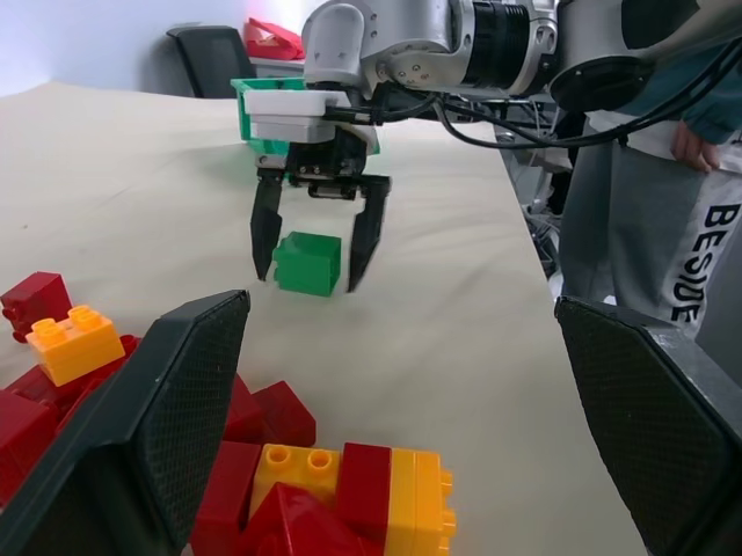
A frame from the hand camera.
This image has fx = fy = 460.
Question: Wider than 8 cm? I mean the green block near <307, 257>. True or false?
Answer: false

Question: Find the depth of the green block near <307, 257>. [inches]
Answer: about 11.4 in

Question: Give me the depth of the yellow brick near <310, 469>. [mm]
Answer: about 152 mm

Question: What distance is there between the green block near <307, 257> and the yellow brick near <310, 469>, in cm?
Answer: about 15.9 cm

